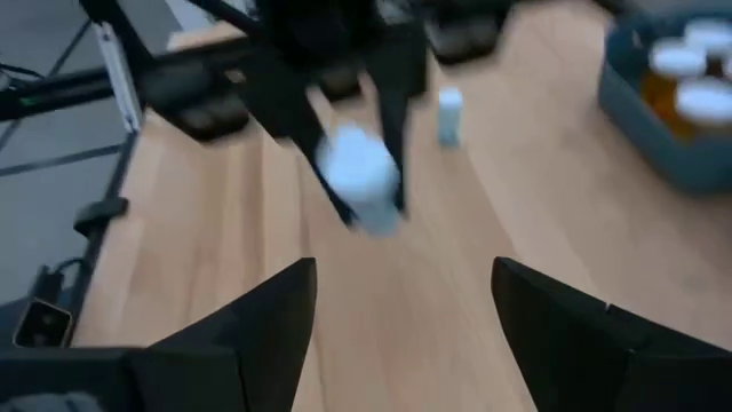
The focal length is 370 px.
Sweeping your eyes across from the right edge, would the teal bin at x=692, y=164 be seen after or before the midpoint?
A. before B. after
A
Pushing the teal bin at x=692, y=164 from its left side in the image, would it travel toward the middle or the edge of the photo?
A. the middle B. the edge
B
